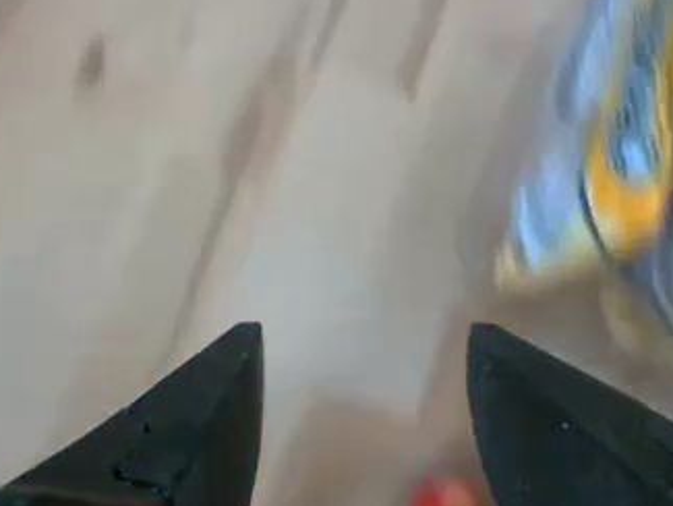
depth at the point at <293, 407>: 26.0 cm
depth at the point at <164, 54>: 26.7 cm
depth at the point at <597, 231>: 20.9 cm
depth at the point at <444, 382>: 27.6 cm
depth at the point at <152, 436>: 6.7 cm
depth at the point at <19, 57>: 25.2 cm
